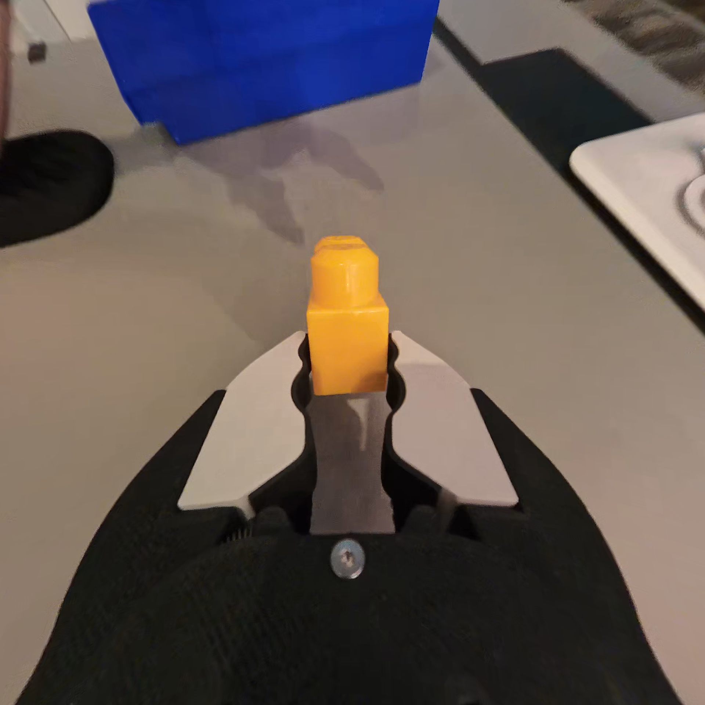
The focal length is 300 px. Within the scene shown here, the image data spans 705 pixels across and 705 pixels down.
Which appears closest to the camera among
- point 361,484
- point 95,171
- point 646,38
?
point 361,484

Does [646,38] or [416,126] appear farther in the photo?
[646,38]

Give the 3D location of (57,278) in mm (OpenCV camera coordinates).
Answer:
(-235, -59, 235)

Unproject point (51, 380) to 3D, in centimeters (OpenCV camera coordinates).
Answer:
(-20.3, 1.9, 20.0)

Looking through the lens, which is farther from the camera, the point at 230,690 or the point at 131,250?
the point at 131,250

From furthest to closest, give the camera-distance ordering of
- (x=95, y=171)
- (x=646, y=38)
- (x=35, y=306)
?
(x=646, y=38), (x=95, y=171), (x=35, y=306)

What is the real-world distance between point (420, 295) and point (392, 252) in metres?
0.04

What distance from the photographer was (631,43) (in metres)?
1.71

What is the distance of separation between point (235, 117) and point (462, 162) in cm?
22.2

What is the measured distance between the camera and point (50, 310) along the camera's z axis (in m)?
0.22

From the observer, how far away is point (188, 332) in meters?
0.21

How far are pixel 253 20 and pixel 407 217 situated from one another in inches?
7.59

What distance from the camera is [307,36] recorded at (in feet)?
0.82

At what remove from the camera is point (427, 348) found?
196mm

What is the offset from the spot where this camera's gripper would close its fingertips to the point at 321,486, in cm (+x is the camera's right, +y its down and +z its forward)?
(-1.6, 8.2, 2.0)

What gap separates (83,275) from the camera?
0.773 ft

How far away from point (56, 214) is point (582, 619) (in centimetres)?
38.0

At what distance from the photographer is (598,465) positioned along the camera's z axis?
0.16m

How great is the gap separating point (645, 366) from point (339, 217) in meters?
0.24

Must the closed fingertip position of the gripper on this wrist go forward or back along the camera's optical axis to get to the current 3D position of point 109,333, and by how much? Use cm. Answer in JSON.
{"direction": "forward", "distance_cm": 6.7}

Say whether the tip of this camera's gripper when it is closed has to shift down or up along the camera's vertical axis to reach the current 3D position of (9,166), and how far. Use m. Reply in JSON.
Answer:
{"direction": "up", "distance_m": 0.162}

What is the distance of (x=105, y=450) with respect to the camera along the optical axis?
179 mm

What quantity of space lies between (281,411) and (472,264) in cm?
19.3

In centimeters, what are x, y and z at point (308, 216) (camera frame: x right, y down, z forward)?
(-3.7, -11.4, 24.9)

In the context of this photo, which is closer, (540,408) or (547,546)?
(547,546)

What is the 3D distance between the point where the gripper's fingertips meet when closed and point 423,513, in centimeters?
9.5

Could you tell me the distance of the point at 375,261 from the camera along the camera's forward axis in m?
0.11
